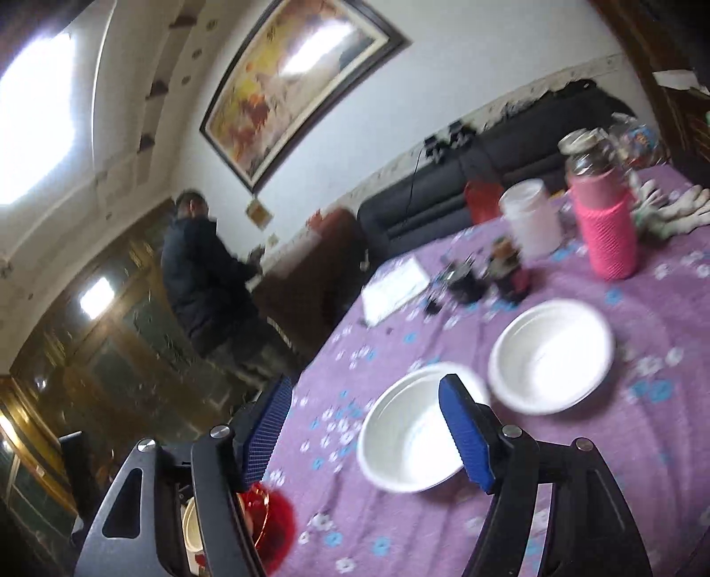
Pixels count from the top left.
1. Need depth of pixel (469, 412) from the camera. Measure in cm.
8.4 centimetres
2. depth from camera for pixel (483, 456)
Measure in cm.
6.8 centimetres
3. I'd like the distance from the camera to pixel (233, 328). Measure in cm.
108.4 centimetres
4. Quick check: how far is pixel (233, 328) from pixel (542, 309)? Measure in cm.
112.1 centimetres
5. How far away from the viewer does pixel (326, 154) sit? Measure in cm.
175.3 centimetres
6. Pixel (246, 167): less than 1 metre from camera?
no
